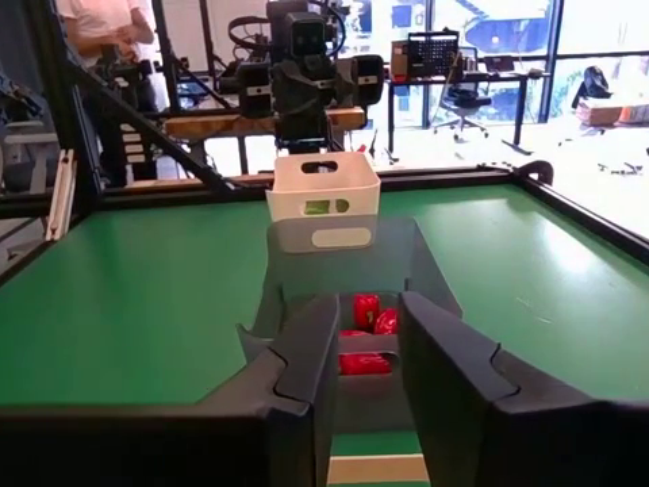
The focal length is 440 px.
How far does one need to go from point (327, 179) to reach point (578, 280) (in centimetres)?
37.2

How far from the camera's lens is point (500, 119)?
12.267 feet

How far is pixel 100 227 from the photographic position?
0.663 meters

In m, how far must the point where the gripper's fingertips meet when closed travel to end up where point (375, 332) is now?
0.253

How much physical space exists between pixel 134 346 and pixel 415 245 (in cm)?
26.2

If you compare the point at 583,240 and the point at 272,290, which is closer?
the point at 272,290

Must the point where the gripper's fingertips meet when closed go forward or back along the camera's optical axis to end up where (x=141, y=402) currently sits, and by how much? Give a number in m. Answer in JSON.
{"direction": "forward", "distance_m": 0.215}

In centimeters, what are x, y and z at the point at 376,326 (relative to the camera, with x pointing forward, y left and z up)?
(35.8, -4.2, -6.7)

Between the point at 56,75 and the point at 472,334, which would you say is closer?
the point at 472,334

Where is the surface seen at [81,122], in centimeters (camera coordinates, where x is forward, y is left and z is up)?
(69.5, 37.8, 18.9)

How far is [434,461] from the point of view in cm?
8.0

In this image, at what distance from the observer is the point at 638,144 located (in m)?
3.726

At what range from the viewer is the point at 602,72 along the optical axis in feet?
11.902

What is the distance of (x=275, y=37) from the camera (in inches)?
22.77

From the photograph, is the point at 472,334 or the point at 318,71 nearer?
the point at 472,334

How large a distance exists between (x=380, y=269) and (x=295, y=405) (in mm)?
384

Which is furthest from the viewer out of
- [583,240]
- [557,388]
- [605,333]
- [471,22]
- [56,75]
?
[471,22]

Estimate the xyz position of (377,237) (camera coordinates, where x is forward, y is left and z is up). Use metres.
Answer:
(0.428, -0.052, 0.006)

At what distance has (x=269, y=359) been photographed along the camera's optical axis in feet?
0.235

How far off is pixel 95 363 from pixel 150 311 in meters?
0.078

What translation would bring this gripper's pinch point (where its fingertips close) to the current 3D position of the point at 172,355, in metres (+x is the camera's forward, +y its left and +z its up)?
(0.263, 0.140, -0.075)

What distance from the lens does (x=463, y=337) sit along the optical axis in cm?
7.9

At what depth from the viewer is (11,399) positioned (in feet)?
1.097

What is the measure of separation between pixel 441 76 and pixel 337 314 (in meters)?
3.579

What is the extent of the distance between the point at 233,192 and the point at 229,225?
117 millimetres

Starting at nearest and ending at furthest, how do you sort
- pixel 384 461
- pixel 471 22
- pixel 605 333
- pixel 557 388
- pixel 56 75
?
pixel 557 388 → pixel 384 461 → pixel 605 333 → pixel 56 75 → pixel 471 22

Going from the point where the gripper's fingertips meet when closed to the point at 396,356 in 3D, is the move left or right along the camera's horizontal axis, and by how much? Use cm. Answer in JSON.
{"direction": "right", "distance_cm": 4.1}
